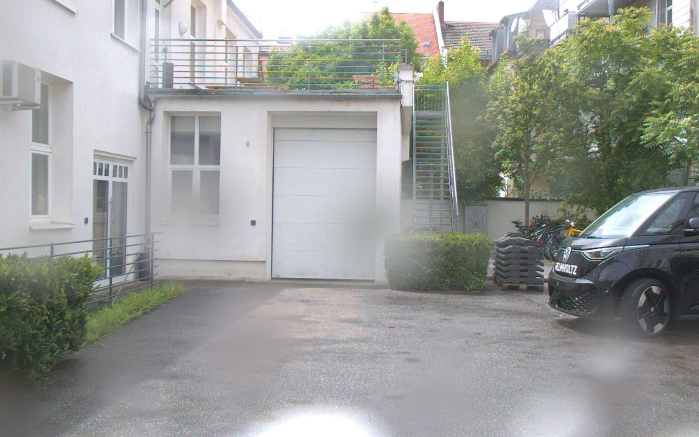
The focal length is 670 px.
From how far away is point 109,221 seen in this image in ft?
44.8

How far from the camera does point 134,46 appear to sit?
48.1 feet

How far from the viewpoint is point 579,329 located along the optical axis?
350 inches

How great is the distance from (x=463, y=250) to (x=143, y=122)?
7.66 meters

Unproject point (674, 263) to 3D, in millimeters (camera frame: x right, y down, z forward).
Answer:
(4076, 532, 8275)

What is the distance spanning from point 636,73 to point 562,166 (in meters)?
6.15

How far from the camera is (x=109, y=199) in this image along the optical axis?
44.8ft

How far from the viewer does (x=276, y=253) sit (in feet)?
51.2

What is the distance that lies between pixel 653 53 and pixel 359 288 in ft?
47.2

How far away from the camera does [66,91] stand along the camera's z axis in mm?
11882

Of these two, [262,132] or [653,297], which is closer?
[653,297]

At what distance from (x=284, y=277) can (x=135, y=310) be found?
6.56m

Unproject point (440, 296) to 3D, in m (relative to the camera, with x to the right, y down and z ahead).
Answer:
(1.64, 1.35, 12.03)

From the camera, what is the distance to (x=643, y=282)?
8255mm

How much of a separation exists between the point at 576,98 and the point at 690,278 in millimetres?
15313

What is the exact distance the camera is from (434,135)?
2156 centimetres

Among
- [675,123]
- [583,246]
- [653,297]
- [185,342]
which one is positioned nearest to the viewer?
[185,342]

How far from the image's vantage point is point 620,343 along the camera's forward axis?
26.4ft

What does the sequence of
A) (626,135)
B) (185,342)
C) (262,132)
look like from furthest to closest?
(626,135), (262,132), (185,342)

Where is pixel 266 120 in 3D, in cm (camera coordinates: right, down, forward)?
(-185, -208, 1488)

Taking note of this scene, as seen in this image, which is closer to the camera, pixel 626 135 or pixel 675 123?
pixel 675 123

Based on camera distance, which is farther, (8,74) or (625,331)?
(8,74)

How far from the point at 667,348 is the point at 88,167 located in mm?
10044
